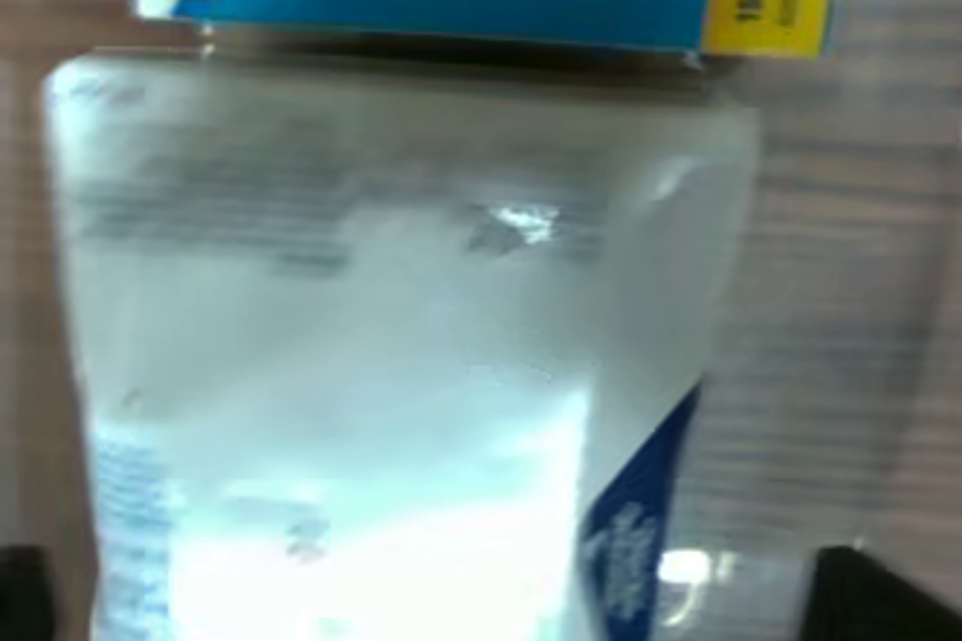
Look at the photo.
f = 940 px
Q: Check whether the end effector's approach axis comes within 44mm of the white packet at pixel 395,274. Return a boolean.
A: True
